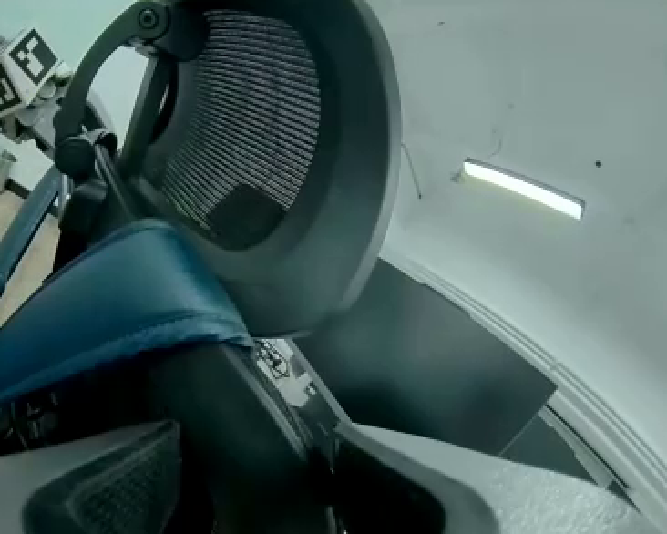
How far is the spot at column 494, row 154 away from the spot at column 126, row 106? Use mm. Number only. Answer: 3302
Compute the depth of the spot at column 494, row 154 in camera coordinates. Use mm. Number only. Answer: 2692
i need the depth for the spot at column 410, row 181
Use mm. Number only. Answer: 3677
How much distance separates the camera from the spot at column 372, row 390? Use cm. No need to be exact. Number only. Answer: 54
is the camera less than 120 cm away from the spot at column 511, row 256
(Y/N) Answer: N
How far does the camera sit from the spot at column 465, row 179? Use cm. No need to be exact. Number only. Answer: 322
